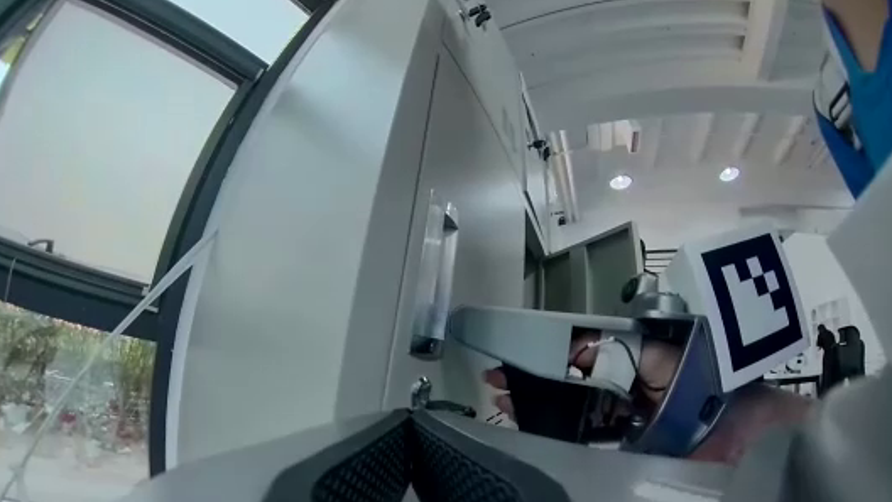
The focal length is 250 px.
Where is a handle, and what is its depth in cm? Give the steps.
Pixel: (441, 222)
Endpoints: (426, 359), (444, 206)
Apparent size = √((444 - 426)² + (359 - 206)²) = 154 px
Actual size ≈ 10.6 cm
Depth = focal length × actual size / apparent size = 250 × 10.6 / 154 = 17.2 cm
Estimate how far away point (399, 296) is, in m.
0.14
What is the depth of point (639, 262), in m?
0.35
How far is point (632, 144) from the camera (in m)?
3.77
